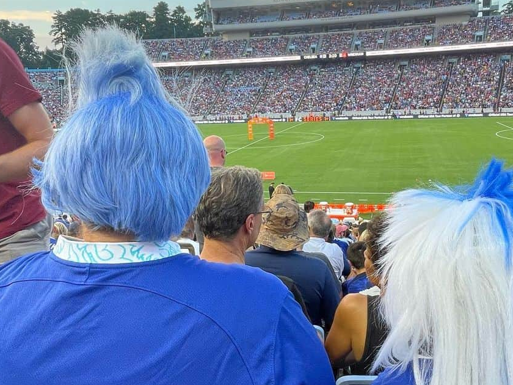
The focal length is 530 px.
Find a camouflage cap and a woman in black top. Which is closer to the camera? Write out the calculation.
Camouflage cap: pixel (284, 224), depth ≈ 211.3 cm
Woman in black top: pixel (360, 315), depth ≈ 161.0 cm
Comparison: 161.0 < 211.3
Closer to the camera: woman in black top
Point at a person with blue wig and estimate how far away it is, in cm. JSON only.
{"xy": [488, 378], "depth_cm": 87.3}
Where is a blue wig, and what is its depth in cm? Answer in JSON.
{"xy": [124, 146], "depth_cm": 93.0}
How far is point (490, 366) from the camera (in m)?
0.873
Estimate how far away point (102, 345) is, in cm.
82.9
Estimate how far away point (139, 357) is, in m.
0.828
